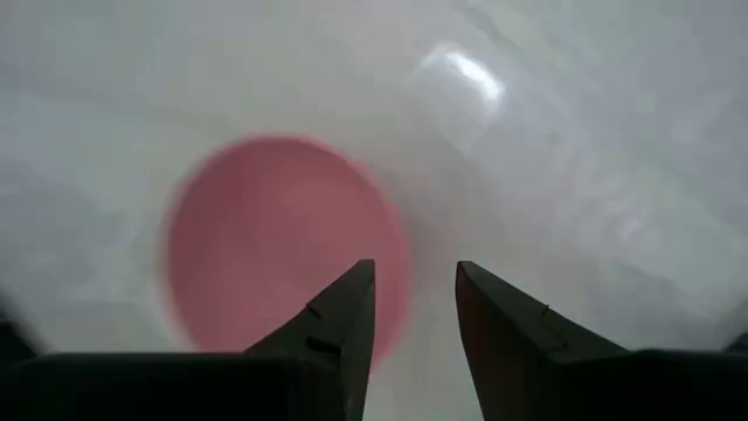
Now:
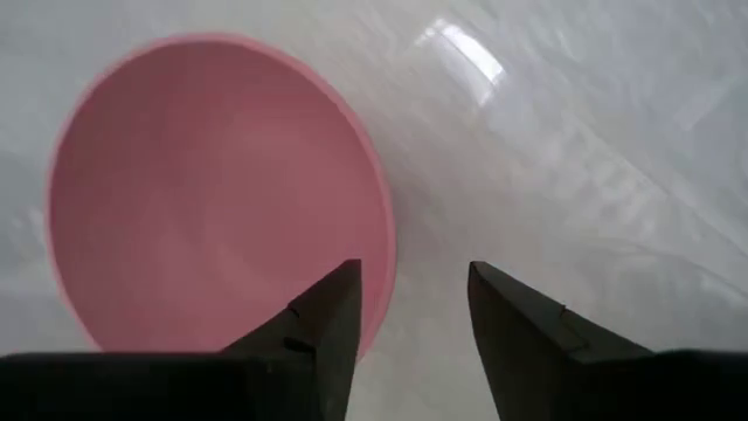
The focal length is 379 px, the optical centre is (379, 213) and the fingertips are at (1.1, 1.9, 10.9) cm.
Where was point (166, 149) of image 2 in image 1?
[244, 211]
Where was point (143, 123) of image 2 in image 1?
[230, 195]
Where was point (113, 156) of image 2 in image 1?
[209, 218]
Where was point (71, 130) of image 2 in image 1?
[185, 204]
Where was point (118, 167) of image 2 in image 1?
[211, 226]
